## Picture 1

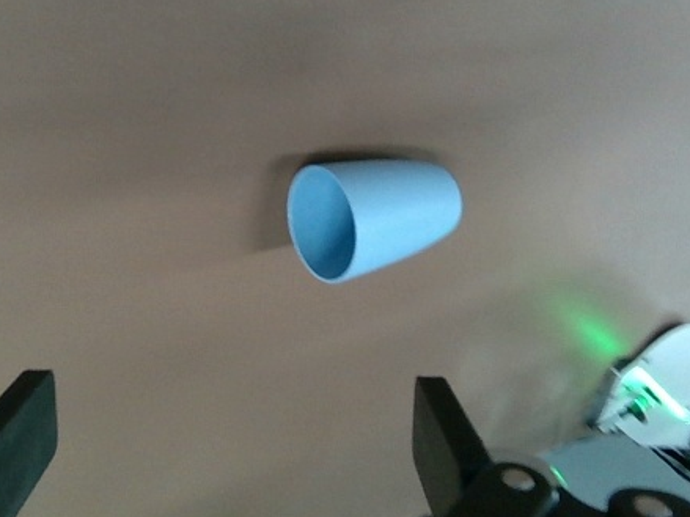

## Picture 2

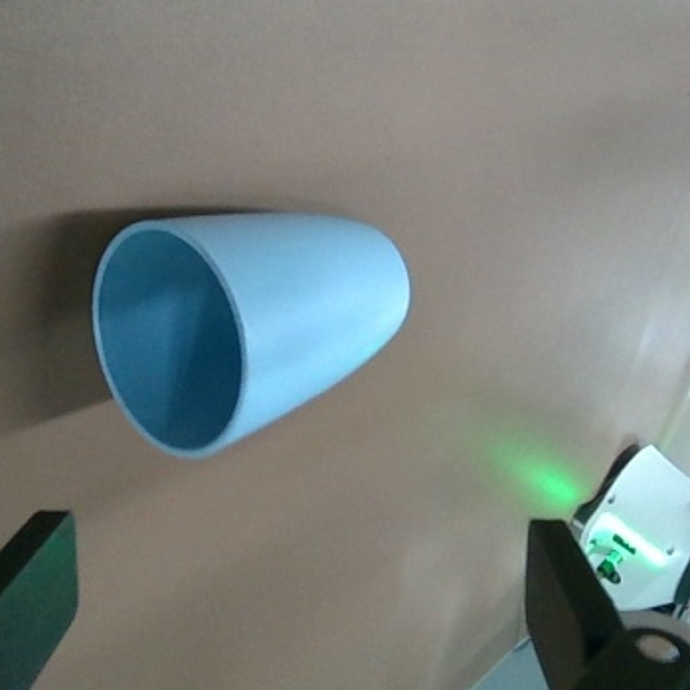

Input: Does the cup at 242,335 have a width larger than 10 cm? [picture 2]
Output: No
